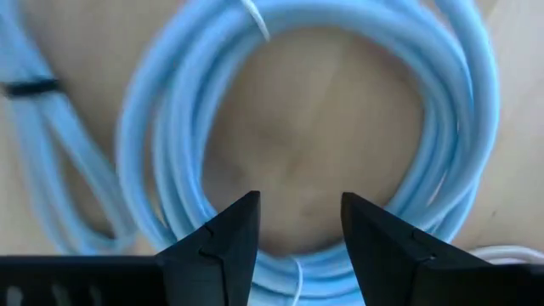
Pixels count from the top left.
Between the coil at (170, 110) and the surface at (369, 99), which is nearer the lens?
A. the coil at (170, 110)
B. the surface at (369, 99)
A
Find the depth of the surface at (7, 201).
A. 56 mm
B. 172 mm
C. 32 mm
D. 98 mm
D
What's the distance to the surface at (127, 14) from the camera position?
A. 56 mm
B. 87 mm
B
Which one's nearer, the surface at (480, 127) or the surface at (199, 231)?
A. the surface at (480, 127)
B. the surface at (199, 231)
B
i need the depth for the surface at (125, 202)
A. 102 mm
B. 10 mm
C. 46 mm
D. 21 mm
A
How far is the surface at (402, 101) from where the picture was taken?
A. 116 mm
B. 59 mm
A
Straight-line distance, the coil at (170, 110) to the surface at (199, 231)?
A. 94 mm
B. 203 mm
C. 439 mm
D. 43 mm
D
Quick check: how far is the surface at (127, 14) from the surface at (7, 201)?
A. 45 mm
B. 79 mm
B
